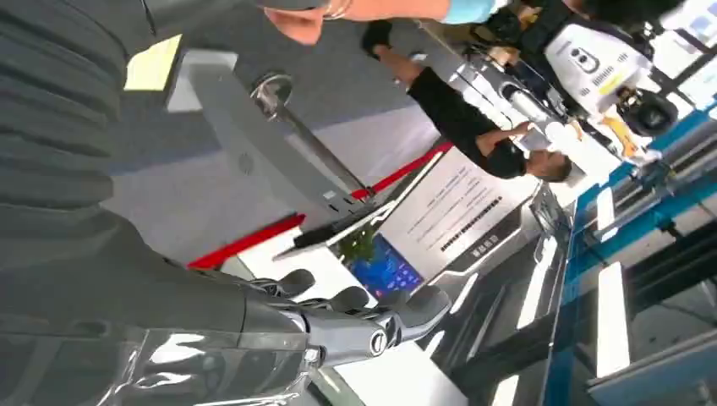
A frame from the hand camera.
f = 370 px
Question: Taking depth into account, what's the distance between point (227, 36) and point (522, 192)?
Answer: Going straight from point (227, 36) to point (522, 192) covers 591.6 cm.

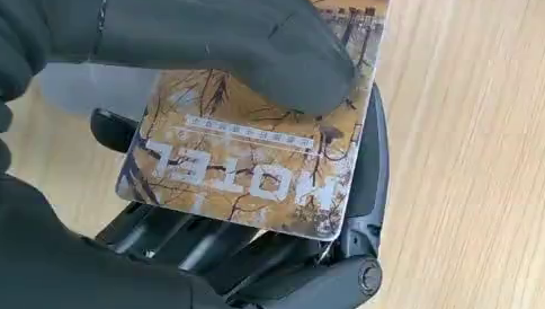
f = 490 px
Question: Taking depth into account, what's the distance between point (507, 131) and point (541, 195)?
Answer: Going straight from point (507, 131) to point (541, 195) covers 5.1 cm.

